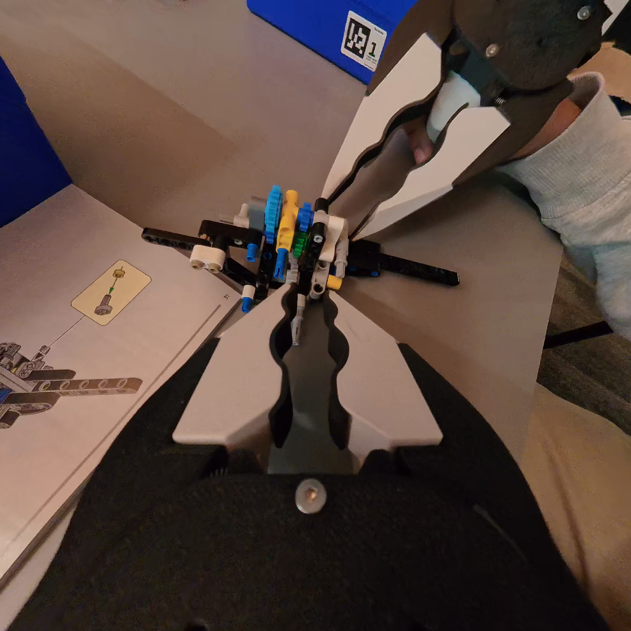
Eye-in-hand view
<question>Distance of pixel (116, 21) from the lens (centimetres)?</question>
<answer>approx. 23.0 cm</answer>
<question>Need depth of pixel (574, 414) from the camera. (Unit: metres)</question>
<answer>approx. 0.313 m</answer>
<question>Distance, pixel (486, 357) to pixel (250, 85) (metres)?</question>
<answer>approx. 0.306 m</answer>
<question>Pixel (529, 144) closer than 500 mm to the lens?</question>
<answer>yes</answer>
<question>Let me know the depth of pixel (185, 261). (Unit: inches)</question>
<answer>approx. 6.5 in</answer>
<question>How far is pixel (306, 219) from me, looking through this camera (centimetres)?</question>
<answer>approx. 12.9 cm</answer>
